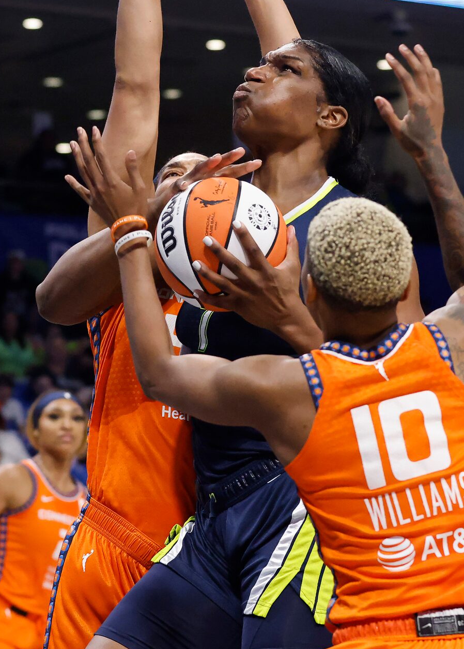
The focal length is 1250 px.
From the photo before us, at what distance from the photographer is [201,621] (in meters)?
3.05

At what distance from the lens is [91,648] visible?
3.07 meters

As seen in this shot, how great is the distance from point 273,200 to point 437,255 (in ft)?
41.9

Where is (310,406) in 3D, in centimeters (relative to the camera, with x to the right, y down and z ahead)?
(15, 16, 246)

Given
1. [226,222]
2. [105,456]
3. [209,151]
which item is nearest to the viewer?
[226,222]

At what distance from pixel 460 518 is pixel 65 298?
1335mm

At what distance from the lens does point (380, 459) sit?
2.45m

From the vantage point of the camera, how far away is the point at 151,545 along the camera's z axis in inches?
135

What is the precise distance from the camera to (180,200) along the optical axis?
2991mm

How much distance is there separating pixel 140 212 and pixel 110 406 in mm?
800

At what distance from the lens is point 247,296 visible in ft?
9.14

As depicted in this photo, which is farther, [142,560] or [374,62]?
[374,62]

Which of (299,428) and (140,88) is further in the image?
(140,88)

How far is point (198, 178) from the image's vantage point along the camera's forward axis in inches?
121

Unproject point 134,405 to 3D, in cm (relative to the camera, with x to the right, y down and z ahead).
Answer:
(-27, 23, 351)

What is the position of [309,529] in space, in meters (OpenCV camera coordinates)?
(0.18, 0.49, 2.97)

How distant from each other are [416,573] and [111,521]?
1.27 m

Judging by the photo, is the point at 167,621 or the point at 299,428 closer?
the point at 299,428

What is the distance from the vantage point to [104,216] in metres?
2.99

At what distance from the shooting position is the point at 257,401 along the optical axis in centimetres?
249

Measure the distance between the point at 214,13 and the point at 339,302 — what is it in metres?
12.2

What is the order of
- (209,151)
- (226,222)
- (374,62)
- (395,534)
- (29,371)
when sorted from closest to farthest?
1. (395,534)
2. (226,222)
3. (29,371)
4. (374,62)
5. (209,151)

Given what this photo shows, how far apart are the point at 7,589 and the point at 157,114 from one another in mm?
3966
